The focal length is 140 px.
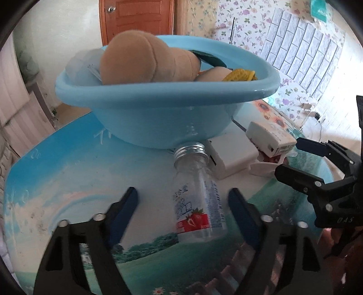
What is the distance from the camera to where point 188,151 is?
0.118m

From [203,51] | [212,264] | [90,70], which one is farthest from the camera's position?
[203,51]

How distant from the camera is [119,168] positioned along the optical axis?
0.446 ft

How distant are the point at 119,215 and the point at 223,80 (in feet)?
0.430

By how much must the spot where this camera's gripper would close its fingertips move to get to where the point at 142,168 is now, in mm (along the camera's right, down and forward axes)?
(-40, -18, 7)

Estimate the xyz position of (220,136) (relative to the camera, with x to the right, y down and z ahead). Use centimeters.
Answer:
(3.8, -1.5, 13.5)

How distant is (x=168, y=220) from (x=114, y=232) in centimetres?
5.4

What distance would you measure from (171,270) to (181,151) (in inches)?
4.04

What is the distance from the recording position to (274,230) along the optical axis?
54 millimetres

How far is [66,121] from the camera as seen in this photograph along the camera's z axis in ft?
0.600

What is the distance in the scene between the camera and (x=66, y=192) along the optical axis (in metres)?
0.112

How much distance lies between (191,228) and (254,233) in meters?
0.038

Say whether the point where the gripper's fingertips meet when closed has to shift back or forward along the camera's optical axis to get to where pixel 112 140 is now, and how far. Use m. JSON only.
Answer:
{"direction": "forward", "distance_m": 0.027}

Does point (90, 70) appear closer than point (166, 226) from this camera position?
Yes

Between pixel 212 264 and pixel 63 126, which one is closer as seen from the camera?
pixel 212 264

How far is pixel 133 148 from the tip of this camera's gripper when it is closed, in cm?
7.1

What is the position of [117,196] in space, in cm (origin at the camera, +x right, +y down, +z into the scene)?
(-6.2, 4.2, 11.8)

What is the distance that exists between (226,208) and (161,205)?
0.059 m

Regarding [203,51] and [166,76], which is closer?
[166,76]

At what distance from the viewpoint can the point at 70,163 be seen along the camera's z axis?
0.441 feet

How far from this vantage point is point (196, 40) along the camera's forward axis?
197 mm

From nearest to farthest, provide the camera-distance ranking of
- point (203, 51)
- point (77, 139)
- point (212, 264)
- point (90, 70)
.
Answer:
point (90, 70), point (212, 264), point (77, 139), point (203, 51)

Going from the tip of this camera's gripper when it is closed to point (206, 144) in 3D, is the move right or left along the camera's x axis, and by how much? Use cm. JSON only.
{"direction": "right", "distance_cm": 2.4}

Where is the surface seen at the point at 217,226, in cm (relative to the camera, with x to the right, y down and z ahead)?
(2.2, 4.6, 7.6)

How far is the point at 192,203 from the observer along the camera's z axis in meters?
0.085

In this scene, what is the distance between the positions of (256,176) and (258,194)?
22 millimetres

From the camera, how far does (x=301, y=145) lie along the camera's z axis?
14.9cm
